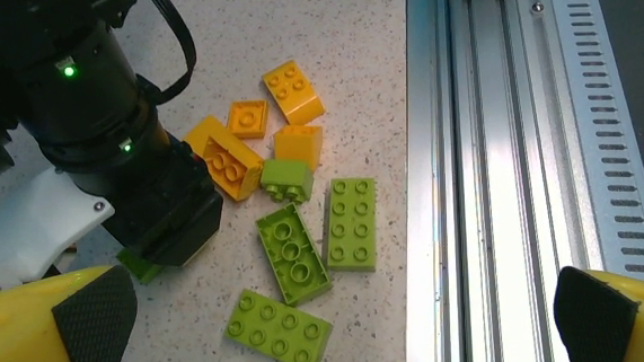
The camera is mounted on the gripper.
- closer to TCP (the orange lego at pixel (297, 98)/the green brick at pixel (272, 328)): The green brick.
- the square green block at pixel (352, 205) ahead of fingertips along the gripper's axis: 18.8 centimeters.
- end effector lateral offset to the square green block at pixel (352, 205): 0.5 centimeters to the right.
